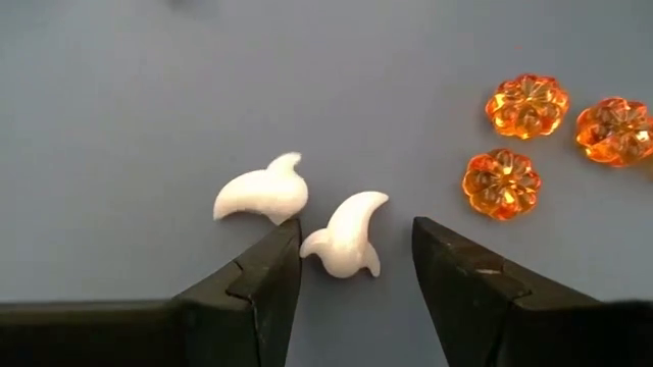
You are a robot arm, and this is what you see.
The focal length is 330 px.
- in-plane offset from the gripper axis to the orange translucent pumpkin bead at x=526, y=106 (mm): 57 right, 41 up
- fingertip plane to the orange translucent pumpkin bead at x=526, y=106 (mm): 16
